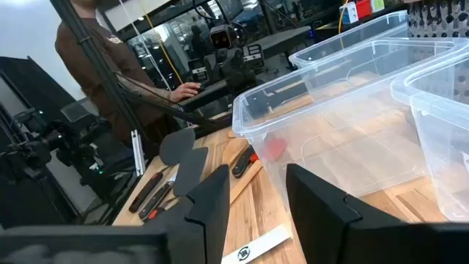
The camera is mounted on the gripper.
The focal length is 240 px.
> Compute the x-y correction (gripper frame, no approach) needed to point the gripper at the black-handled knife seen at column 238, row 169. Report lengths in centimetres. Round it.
1 cm to the left, 18 cm down.
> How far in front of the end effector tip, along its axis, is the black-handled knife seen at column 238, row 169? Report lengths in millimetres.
316 mm.
